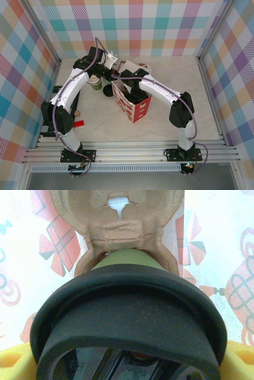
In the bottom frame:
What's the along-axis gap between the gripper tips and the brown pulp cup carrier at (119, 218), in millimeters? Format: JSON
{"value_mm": 97}
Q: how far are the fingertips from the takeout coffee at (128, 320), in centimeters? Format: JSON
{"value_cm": 4.4}
